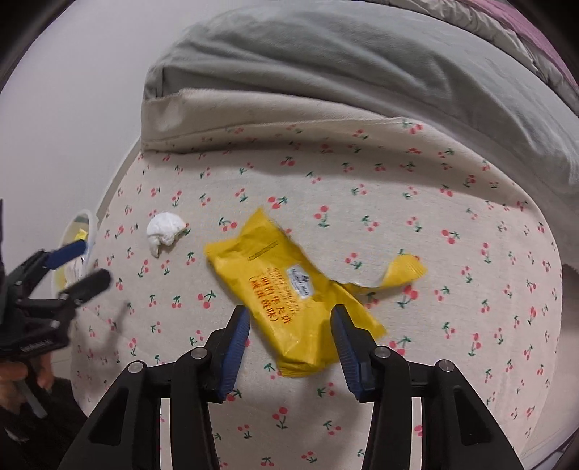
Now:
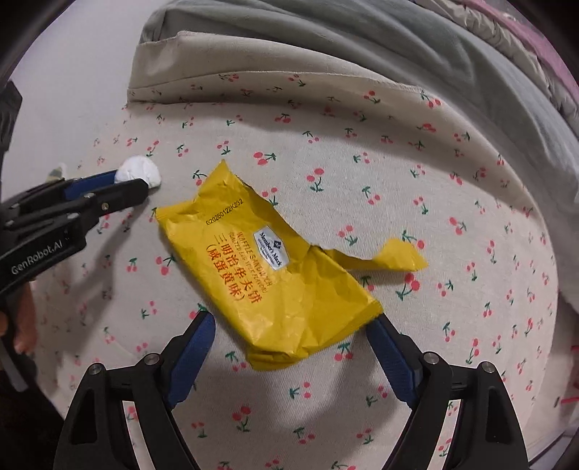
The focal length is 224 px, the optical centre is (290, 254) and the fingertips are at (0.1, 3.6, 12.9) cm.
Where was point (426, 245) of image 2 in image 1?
[421, 258]
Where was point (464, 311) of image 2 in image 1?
[462, 310]
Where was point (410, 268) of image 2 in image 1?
[408, 281]
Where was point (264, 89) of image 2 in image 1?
[266, 136]
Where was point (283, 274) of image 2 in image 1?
[309, 302]
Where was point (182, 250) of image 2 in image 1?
[229, 280]
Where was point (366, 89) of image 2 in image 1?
[354, 129]
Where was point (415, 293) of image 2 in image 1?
[414, 301]
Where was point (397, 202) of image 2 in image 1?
[393, 225]
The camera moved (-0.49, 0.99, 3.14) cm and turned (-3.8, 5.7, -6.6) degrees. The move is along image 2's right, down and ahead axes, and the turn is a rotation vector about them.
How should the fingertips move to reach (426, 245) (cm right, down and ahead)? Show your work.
Match in image 1: (421, 258)
Lens distortion: large, but it has little effect on this depth
Without the rotation = (421, 258) rotated by (3.8, -5.7, 6.6) degrees = (392, 256)
Parallax in x = 392 - 426 = -34 px
Pixels from centre = 392 - 290 = 102 px
Depth = (focal length * move right - pixels from centre * move ahead) / parallax = (224 * (-0.49) - 102 * 3.14) / (-34) = (-109.76 - 320.28) / (-34) = -430.04 / (-34) = 12.6 cm
Right of the camera: about 8.8 cm
Down from the camera: about -0.6 cm
Offset = (right, down, depth) - fingertips = (8.8, -0.6, 12.6) - (0.1, 3.6, 12.9) = (8.7, -4.2, -0.3) cm
Between the fingers? no
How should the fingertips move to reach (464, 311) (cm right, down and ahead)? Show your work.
Match in image 1: (462, 310)
Lens distortion: large, but it has little effect on this depth
Without the rotation = (462, 310) rotated by (3.8, -5.7, 6.6) degrees = (421, 308)
Parallax in x = 421 - 464 = -43 px
Pixels from centre = 421 - 290 = 131 px
Depth = (focal length * move right - pixels from centre * move ahead) / parallax = (224 * (-0.49) - 131 * 3.14) / (-43) = (-109.76 - 411.34) / (-43) = -521.1 / (-43) = 12.1 cm
Right of the camera: about 12.5 cm
Down from the camera: about 4.1 cm
Offset = (right, down, depth) - fingertips = (12.5, 4.1, 12.1) - (0.1, 3.6, 12.9) = (12.4, 0.5, -0.8) cm
Between the fingers? no
